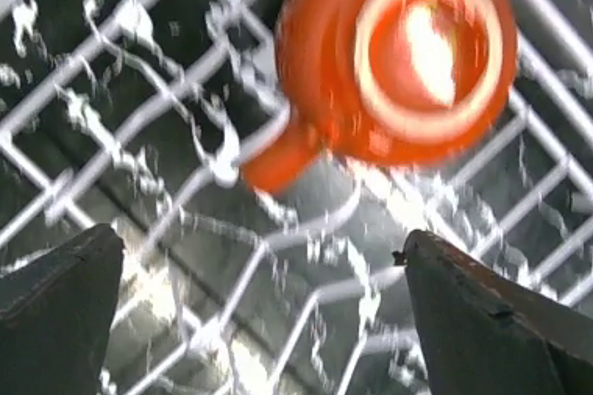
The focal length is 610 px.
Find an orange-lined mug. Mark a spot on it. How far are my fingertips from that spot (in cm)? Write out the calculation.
Where the fingertips would meet: pixel (266, 239), depth: about 14.9 cm
Orange-lined mug: pixel (398, 44), depth: about 18.4 cm
Forward = object depth - fingertip depth = 18.4 - 14.9 = 3.5 cm
Right of the fingertips: about 4.0 cm
Down from the fingertips: about -5.4 cm
Distance = sqrt(forward^2 + right^2 + down^2) = sqrt(3.5^2 + 4.0^2 + (-5.4)^2) = 7.6 cm
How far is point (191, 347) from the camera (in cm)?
29.5
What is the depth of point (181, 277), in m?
0.290
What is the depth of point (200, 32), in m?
0.274
